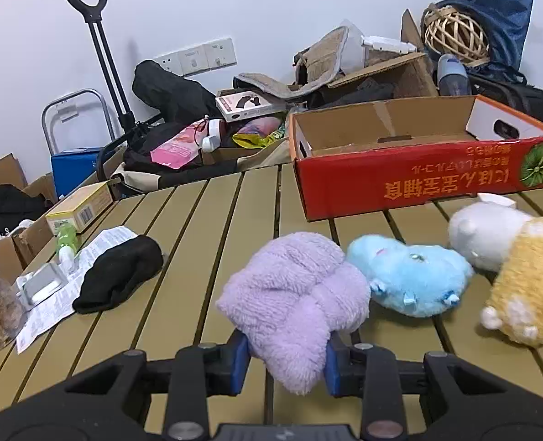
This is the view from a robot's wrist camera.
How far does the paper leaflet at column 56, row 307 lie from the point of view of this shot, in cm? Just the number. 32.3
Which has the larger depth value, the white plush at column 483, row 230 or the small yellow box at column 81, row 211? small yellow box
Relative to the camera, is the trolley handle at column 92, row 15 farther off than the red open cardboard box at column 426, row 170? Yes
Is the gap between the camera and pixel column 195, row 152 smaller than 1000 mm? Yes
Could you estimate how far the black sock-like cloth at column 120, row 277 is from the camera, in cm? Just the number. 31.8
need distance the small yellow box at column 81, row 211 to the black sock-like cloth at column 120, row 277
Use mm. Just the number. 248
